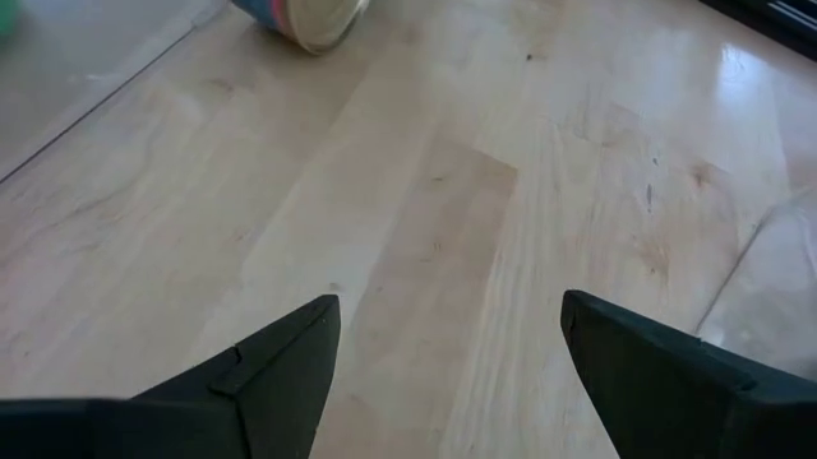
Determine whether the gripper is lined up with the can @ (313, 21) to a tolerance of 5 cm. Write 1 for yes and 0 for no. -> 0
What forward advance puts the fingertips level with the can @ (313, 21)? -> 0.126 m
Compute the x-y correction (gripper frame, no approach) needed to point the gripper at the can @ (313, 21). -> 0.058 m left / 0.085 m up
